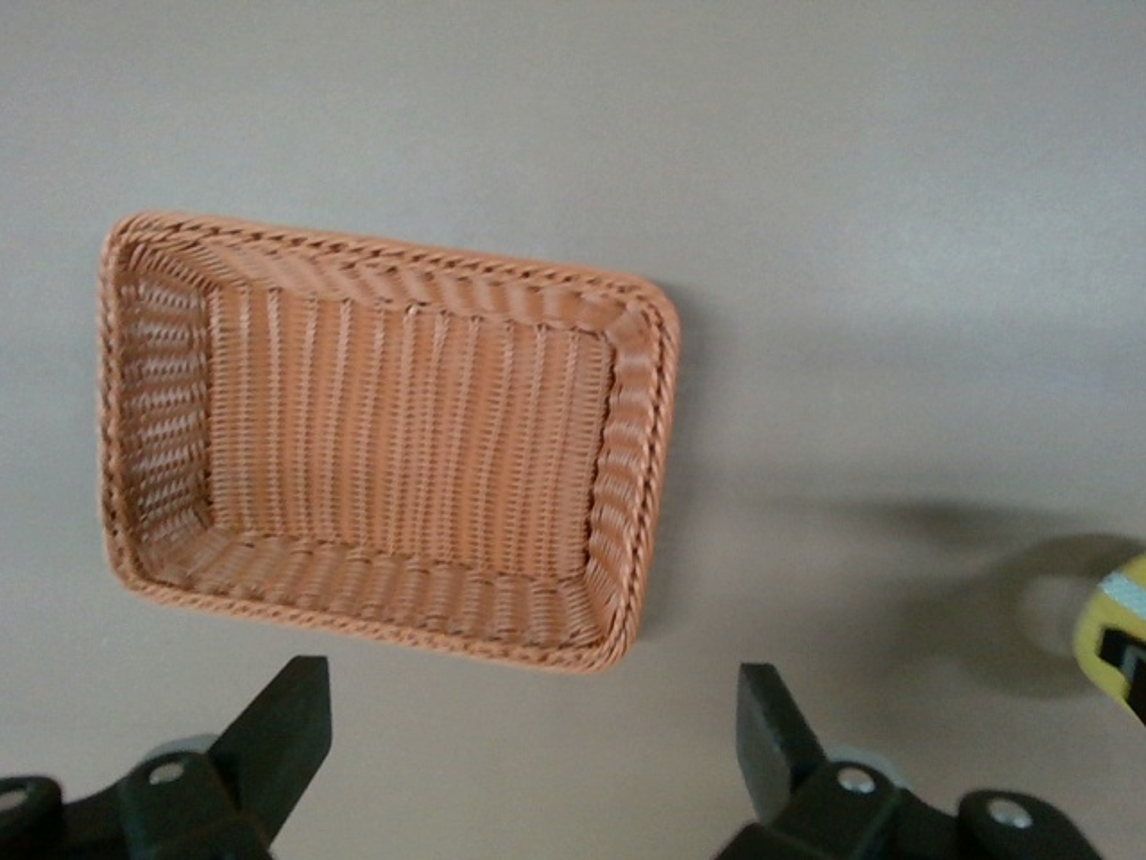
Looking at the brown basket, how wide is it (mm)? Answer: 242 millimeters
